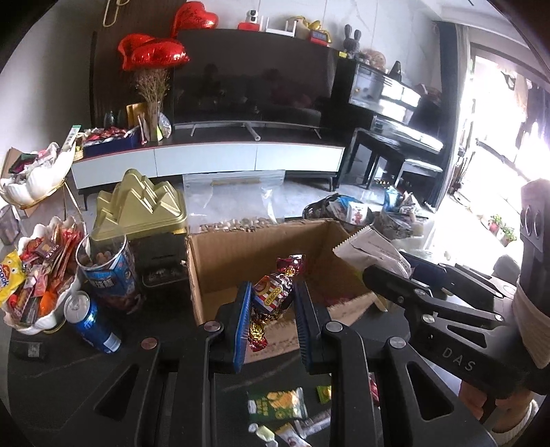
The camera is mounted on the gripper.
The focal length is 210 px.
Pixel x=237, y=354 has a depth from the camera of 68 millimeters.
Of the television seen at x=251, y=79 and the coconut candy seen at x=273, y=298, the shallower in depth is the coconut candy.
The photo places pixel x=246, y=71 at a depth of 1120 millimeters.
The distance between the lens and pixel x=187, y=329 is 310 millimeters.
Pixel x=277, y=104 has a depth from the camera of 1363 millimeters.
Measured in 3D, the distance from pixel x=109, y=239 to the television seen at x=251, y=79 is 1392 millimeters.
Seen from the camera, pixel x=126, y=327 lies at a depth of 282 millimeters.
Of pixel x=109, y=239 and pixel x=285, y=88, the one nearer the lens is pixel x=109, y=239.
